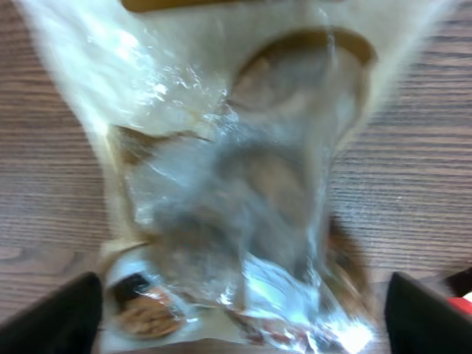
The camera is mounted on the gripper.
distance from camera to the packet @ [222, 91]? (Unit: inches)

approx. 5.6 inches

Please report the left/right offset of the packet @ [222, 91] from the gripper. (Unit: inches)

left 0.3 inches

